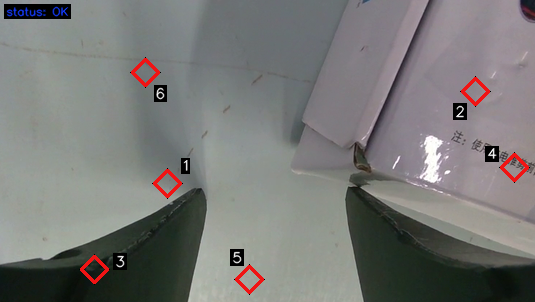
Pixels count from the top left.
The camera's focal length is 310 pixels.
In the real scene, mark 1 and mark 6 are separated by 5 centimetres, point to point.
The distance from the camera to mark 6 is 14 centimetres.
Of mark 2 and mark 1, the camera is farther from mark 1.
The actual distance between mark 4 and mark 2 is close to 3 centimetres.
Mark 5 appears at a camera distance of 17 centimetres.
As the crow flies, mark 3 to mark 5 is 12 centimetres.
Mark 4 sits 11 centimetres from the camera.
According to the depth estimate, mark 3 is 6 centimetres from the camera.
